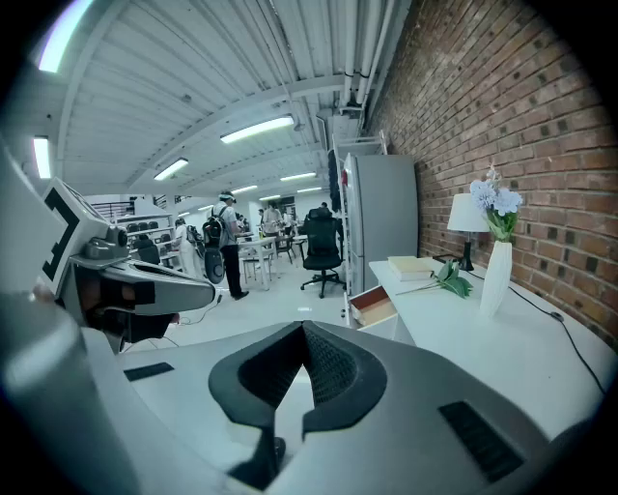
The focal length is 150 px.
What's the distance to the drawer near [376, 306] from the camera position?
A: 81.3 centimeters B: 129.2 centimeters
A: 81.3 centimeters
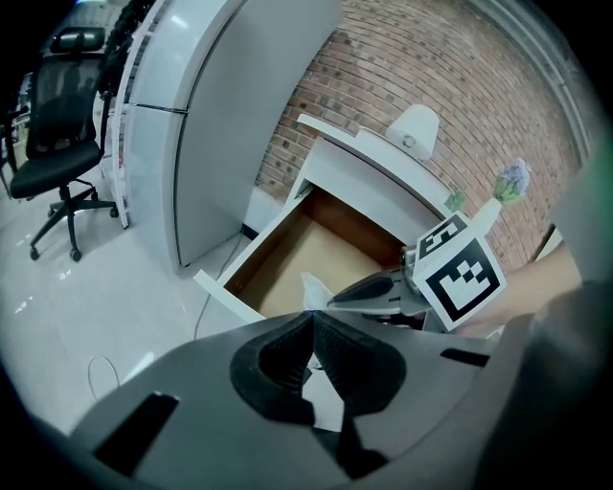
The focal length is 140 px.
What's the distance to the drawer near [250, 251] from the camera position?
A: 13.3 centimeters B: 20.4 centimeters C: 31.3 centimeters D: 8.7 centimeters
B: 20.4 centimeters
